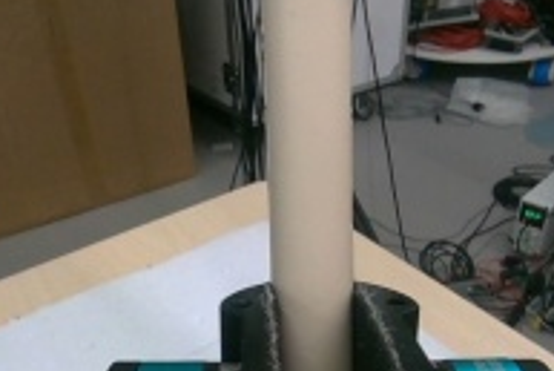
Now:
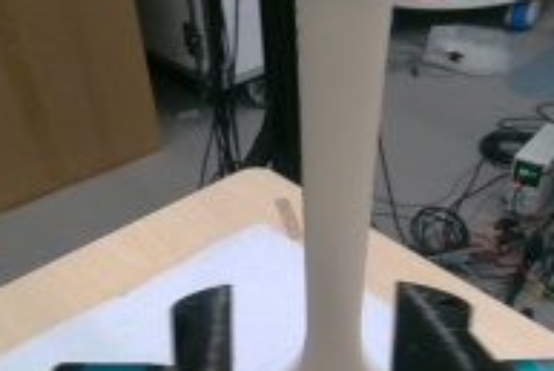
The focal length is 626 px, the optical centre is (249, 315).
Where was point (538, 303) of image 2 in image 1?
[534, 334]
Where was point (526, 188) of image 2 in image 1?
[530, 228]
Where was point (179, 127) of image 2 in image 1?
[212, 158]
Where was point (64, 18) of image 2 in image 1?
[115, 53]
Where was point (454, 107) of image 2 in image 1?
[473, 153]
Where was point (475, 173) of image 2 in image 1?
[486, 214]
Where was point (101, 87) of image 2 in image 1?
[144, 117]
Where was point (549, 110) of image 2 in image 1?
out of view
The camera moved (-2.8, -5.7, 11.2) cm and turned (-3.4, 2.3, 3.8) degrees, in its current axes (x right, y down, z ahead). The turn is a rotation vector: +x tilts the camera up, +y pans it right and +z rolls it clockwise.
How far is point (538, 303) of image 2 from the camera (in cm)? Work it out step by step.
In image 1: (534, 334)
Lens distortion: small
Without the rotation = (534, 334) rotated by (3.4, -2.3, -3.8) degrees = (504, 279)
Parallax in x = 504 - 538 = -34 px
Pixels from centre = 504 - 249 = 255 px
Depth = (focal length * move right - pixels from centre * move ahead) / parallax = (626 * (-2.8) - 255 * 11.2) / (-34) = (-1752.8 - 2856) / (-34) = -4608.8 / (-34) = 135.6 cm
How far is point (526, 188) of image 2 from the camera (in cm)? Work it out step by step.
In image 1: (530, 228)
Lens distortion: small
Without the rotation = (530, 228) rotated by (3.4, -2.3, -3.8) degrees = (496, 174)
Parallax in x = 496 - 526 = -30 px
Pixels from centre = 496 - 249 = 247 px
Depth = (focal length * move right - pixels from centre * move ahead) / parallax = (626 * (-2.8) - 247 * 11.2) / (-30) = (-1752.8 - 2766.4) / (-30) = -4519.2 / (-30) = 150.6 cm
